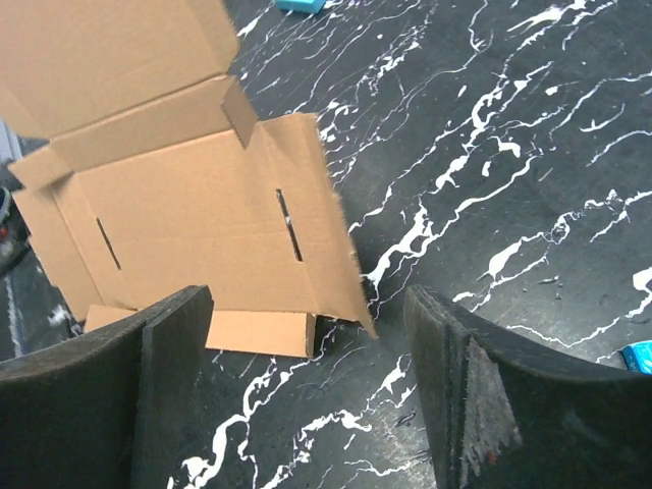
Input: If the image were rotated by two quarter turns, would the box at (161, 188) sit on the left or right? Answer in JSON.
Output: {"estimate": "right"}
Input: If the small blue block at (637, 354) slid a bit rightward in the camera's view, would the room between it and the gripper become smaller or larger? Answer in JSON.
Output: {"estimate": "larger"}
